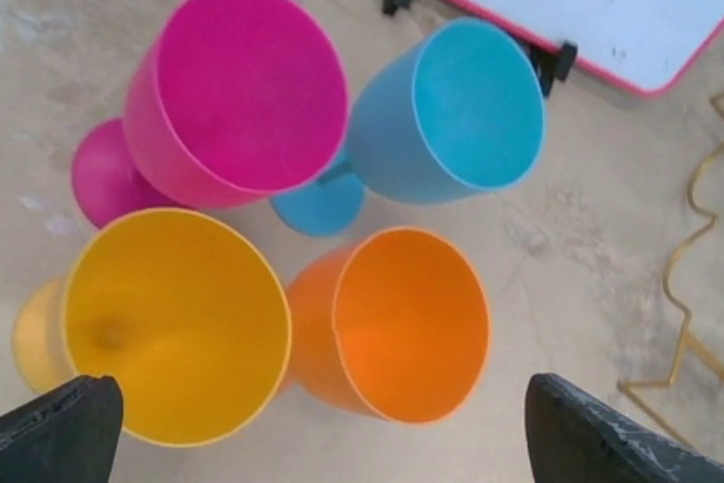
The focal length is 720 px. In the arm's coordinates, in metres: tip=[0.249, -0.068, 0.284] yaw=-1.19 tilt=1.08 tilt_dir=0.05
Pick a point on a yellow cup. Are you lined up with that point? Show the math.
Yellow cup: at (162, 315)
Going straight down, the gripper lands at: (66, 383)
Offset right in the image ~ 0.028 m
Offset up in the image ~ 0.032 m
Image right, in the arm's axes = (cos(yaw), sin(yaw)) = (cos(-1.19), sin(-1.19)) = (0.372, -0.928)
Image up, in the arm's axes = (-sin(yaw), cos(yaw)) = (0.928, 0.372)
Move = offset right * image right + offset up * image up = 0.028 * (0.372, -0.928) + 0.032 * (0.928, 0.372) = (0.040, -0.014) m
Goal = tip + move = (0.249, -0.068) + (0.040, -0.014) = (0.289, -0.082) m
Distance to move = sqrt(0.040**2 + (-0.014)**2) = 0.042 m
Lined up (within 0.02 m)? 0.042 >= 0.02, so no
